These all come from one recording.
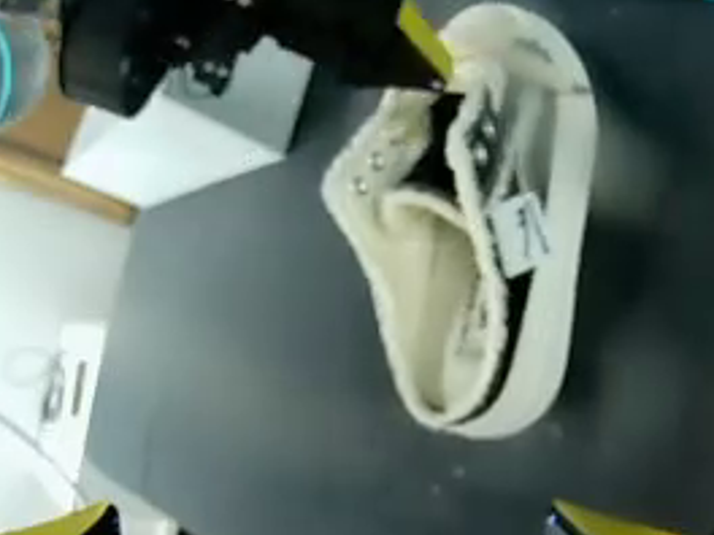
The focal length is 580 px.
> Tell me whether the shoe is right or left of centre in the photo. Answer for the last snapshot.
right
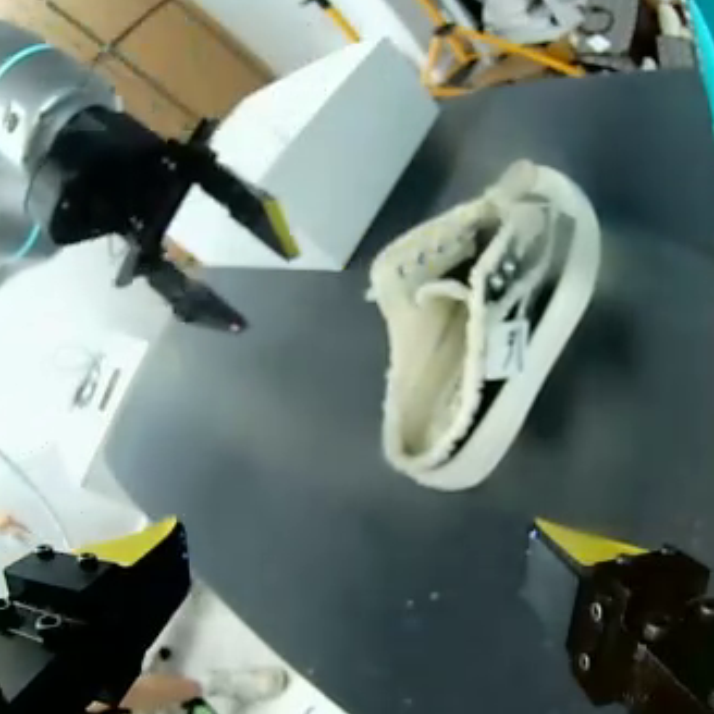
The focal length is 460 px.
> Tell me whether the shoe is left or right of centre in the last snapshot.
right
